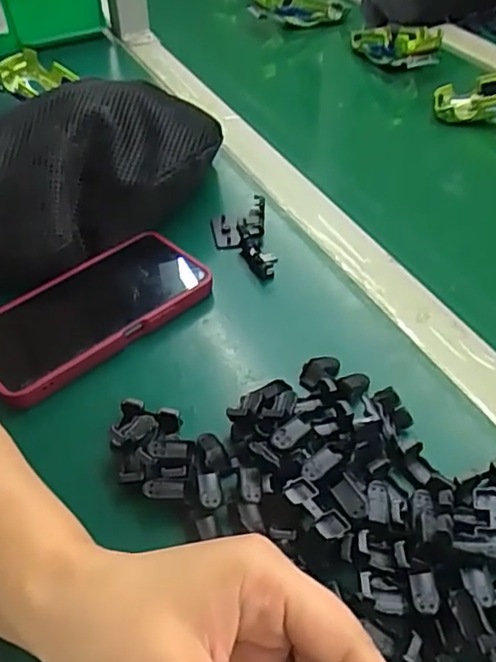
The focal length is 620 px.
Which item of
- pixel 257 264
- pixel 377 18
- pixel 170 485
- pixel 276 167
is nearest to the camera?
pixel 170 485

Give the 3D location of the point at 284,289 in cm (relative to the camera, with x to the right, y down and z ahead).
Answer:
(2.7, -3.1, 46.3)

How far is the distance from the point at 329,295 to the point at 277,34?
508 mm

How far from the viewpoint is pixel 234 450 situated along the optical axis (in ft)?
1.14

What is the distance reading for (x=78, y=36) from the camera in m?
0.77

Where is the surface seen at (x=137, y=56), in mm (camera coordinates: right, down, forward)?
(-137, -338, 767)

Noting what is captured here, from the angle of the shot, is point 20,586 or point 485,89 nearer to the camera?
point 20,586

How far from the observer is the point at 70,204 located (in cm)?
45.3

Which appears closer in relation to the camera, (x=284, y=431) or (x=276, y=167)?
(x=284, y=431)

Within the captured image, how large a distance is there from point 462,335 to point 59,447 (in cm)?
26.7

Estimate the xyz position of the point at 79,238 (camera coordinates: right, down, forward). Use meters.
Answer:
(-0.127, -0.069, 0.459)

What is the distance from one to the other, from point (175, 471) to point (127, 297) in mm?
214

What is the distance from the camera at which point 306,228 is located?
503 millimetres

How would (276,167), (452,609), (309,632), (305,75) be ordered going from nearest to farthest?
(309,632) → (452,609) → (276,167) → (305,75)

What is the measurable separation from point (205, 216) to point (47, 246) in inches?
5.11

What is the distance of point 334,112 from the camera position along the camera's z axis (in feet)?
3.07

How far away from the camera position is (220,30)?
3.193ft

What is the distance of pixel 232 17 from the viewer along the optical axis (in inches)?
37.60

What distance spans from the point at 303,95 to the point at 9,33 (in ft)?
1.31

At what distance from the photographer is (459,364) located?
0.40m

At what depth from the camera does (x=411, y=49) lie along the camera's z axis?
0.67m

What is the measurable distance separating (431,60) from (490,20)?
6.05 inches

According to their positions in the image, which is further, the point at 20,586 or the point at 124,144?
the point at 124,144
